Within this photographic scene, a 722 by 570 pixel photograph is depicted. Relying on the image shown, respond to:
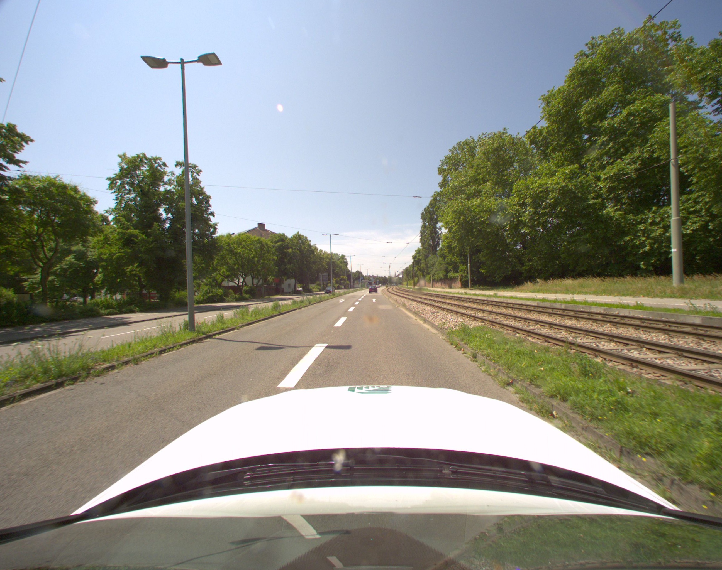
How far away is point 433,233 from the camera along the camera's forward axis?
2773 inches

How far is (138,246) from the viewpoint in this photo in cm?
2185

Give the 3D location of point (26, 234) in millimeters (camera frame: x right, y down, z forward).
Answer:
(-19495, -2766, 15502)

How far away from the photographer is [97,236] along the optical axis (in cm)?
1804

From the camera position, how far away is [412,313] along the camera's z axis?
13.5 metres

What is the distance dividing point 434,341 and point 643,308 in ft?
26.7

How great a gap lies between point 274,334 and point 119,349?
12.0 feet

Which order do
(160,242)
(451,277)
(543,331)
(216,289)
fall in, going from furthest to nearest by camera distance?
(451,277)
(216,289)
(160,242)
(543,331)

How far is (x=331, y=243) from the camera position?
38079 millimetres

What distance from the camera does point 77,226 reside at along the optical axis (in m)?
15.0

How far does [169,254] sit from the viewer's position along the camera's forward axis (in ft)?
76.5

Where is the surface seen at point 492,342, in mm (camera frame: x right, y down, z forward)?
(2739, 1262, 5838)

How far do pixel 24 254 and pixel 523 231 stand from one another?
1648 inches

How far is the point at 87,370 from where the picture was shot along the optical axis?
484cm

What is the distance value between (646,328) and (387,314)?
9671mm

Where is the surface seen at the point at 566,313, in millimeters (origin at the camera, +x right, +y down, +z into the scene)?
(7124, 1055, 9595)

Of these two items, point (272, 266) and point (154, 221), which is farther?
point (272, 266)

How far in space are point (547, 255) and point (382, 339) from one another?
31.1 metres

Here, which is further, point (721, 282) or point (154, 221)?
point (154, 221)

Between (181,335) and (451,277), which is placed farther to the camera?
(451,277)

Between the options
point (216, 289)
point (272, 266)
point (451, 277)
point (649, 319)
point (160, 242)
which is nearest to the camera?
point (649, 319)

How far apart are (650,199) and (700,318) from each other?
2407cm

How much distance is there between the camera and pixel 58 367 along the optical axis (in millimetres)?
4633
